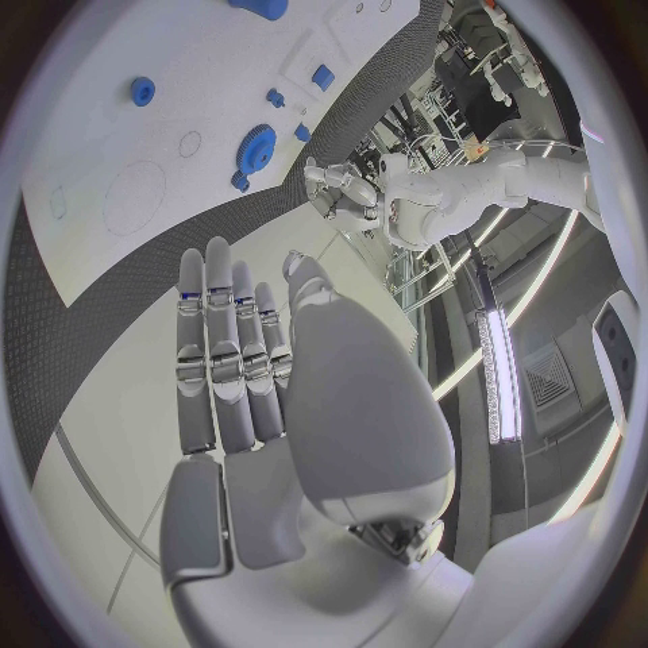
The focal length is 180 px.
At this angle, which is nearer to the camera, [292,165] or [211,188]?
[211,188]

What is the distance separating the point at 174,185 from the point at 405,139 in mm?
823

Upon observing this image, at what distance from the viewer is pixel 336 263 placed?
51.06 inches

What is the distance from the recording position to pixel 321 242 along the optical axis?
1327mm

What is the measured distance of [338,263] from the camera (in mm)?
1297

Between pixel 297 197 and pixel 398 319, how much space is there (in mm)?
1022

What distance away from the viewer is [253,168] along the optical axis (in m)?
0.202

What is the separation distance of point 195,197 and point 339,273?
1.171 meters

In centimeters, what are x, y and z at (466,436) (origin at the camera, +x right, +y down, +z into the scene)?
(184.6, 112.2, 165.2)

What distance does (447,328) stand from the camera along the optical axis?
2.301 m

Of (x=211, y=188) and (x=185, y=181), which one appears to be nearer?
(x=185, y=181)

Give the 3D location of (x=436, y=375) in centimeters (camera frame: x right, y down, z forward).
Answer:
(163.8, 57.5, 216.1)

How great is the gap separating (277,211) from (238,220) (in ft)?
0.621

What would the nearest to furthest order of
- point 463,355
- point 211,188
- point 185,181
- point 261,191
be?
point 185,181 < point 211,188 < point 261,191 < point 463,355

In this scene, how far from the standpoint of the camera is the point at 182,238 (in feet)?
0.683

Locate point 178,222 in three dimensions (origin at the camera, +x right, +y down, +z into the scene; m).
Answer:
(-0.174, -0.102, 0.176)

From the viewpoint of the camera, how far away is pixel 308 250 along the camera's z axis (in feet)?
4.108

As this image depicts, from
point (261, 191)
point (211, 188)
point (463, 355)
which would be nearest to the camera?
point (211, 188)

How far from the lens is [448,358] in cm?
212.2

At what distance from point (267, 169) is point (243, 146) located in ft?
0.355

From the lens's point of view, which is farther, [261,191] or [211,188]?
[261,191]

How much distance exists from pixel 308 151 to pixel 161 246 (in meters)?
0.322

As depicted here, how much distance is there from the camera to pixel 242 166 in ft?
0.613
